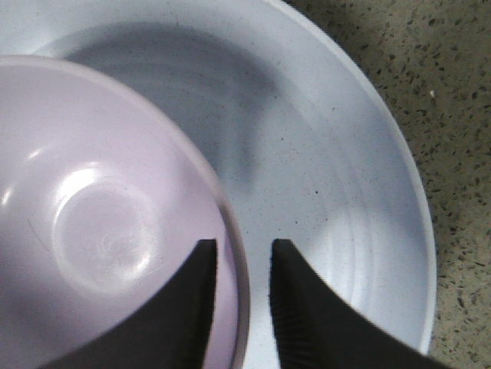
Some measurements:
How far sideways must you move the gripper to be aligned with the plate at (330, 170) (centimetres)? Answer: 3.3 centimetres to the right, approximately.
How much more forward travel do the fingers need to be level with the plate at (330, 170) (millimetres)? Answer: 35 millimetres in the pointing direction.
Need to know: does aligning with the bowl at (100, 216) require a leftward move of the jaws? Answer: yes
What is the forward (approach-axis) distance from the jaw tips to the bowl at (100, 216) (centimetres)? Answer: It's 4.5 centimetres.
